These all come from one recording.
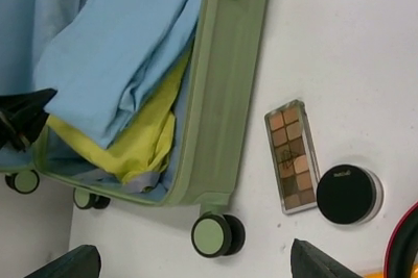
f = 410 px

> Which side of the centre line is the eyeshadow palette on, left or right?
right
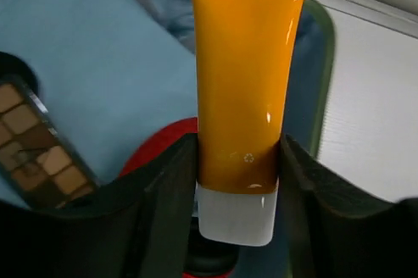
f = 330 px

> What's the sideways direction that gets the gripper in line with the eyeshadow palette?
left
